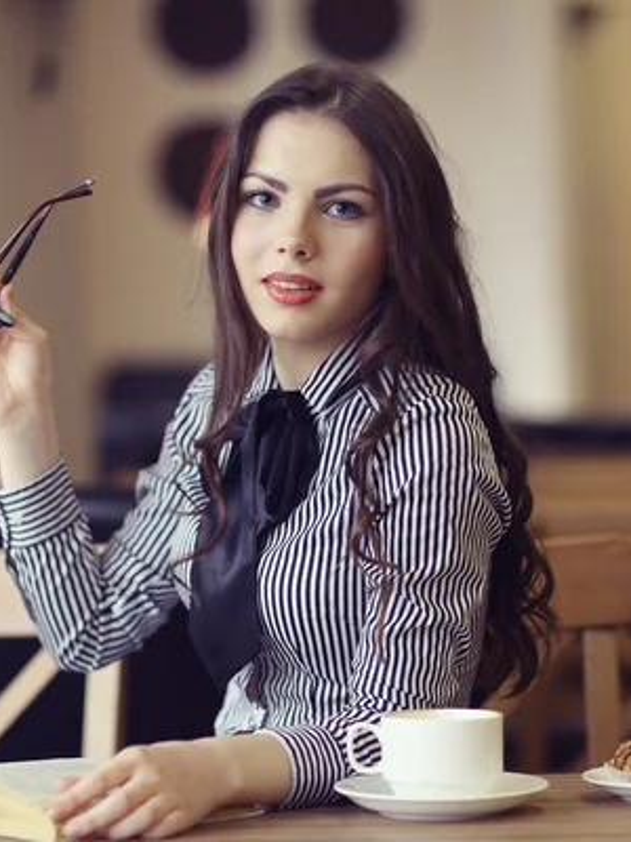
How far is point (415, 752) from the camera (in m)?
2.242
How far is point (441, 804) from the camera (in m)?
2.250
